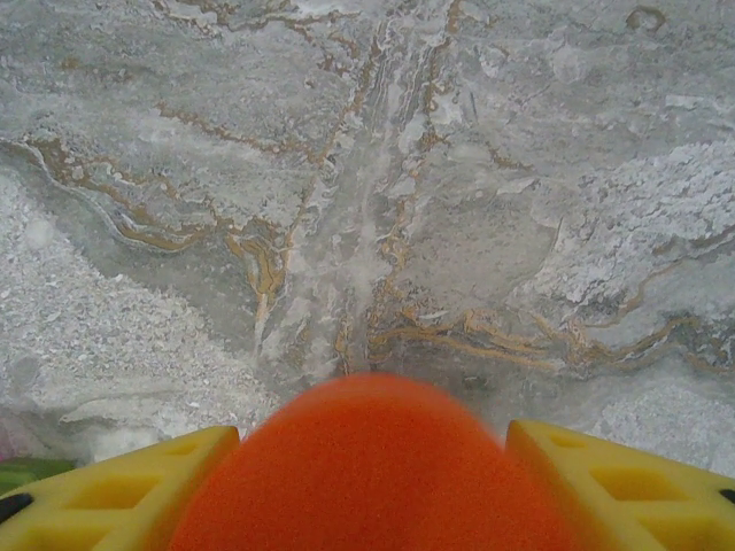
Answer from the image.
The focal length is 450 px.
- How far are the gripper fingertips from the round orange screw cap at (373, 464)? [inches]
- 0.8 in
